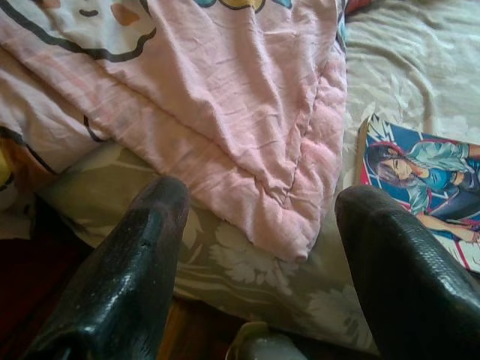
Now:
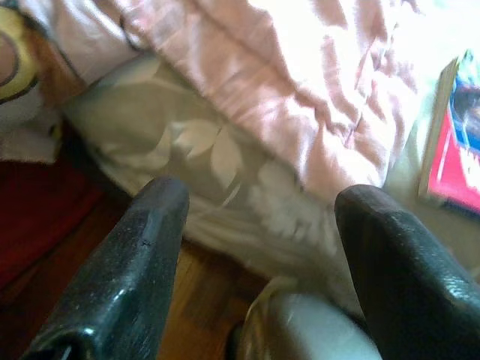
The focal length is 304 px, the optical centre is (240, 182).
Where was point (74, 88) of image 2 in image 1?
[46, 177]
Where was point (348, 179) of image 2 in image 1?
[287, 233]
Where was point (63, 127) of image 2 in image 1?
[36, 206]
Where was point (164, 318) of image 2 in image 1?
on the gripper
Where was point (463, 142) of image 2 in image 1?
hidden
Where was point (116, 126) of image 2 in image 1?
[87, 203]
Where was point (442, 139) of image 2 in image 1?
hidden
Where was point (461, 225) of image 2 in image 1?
hidden
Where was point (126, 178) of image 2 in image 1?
hidden
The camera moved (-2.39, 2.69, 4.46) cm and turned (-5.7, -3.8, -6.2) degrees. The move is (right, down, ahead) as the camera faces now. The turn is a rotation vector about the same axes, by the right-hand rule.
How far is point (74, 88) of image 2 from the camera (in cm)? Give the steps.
In image 1: (46, 177)
Lens distortion: small
Without the rotation = (46, 177) rotated by (5.7, 3.8, 6.2) degrees = (75, 128)
Shift in y = 128 − 88 = 40 px
Pixels from centre = 128 − 182 = -54 px
Depth = (focal length × move down − pixels from centre × move ahead) ÷ shift = (304 × 2.69 − (-54) × 4.46) ÷ 40 = (817.76 − (-240.84)) ÷ 40 = 1058.6 ÷ 40 = 26.5 cm
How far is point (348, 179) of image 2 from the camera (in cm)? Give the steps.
In image 1: (287, 233)
Lens distortion: small
Without the rotation = (287, 233) rotated by (5.7, 3.8, 6.2) degrees = (303, 209)
Shift in x = 303 − 348 = -45 px
Pixels from centre = 303 − 240 = 63 px
Depth = (focal length × move right − pixels from centre × move ahead) ÷ shift = (304 × (-2.39) − 63 × 4.46) ÷ (-45) = (-726.56 − 280.98) ÷ (-45) = -1007.54 ÷ (-45) = 22.4 cm
